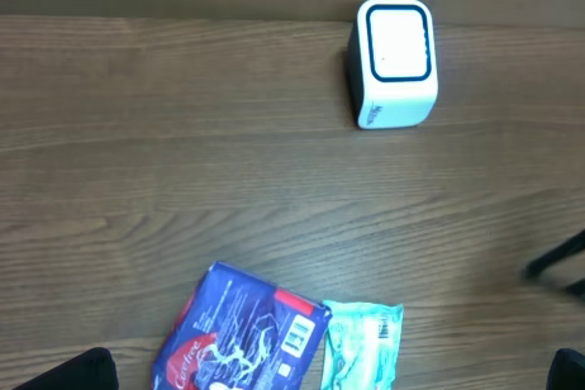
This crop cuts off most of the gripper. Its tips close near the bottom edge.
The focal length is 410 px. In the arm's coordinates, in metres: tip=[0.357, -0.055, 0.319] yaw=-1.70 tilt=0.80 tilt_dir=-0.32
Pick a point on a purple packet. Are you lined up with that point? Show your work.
Purple packet: at (237, 352)
Going straight down, the gripper lands at: (262, 367)
Gap right in the image ≈ -0.021 m
Gap up in the image ≈ 0.011 m
Image right, in the arm's axes = (cos(yaw), sin(yaw)) = (cos(-1.70), sin(-1.70)) = (-0.129, -0.992)
Image up, in the arm's axes = (-sin(yaw), cos(yaw)) = (0.992, -0.129)
Move = gap right · image right + gap up · image up = -0.021 · (-0.129, -0.992) + 0.011 · (0.992, -0.129) = (0.014, 0.019) m
Target = tip + move = (0.357, -0.055) + (0.014, 0.019) = (0.371, -0.036) m
Distance to move = √(0.014² + 0.019²) = 0.024 m
Lined up (within 0.02 m)? 0.024 ≥ 0.02, so no
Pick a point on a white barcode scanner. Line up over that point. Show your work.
White barcode scanner: at (391, 46)
Going straight down, the gripper lands at: (262, 367)
Gap right in the image ≈ 0.122 m
Gap up in the image ≈ 0.334 m
Image right, in the arm's axes = (cos(yaw), sin(yaw)) = (cos(-1.70), sin(-1.70)) = (-0.129, -0.992)
Image up, in the arm's axes = (-sin(yaw), cos(yaw)) = (0.992, -0.129)
Move = gap right · image right + gap up · image up = 0.122 · (-0.129, -0.992) + 0.334 · (0.992, -0.129) = (0.316, -0.164) m
Target = tip + move = (0.357, -0.055) + (0.316, -0.164) = (0.673, -0.219) m
Distance to move = √(0.316² + (-0.164)²) = 0.356 m
Lined up before the move (within 0.02 m)? 0.356 ≥ 0.02, so no
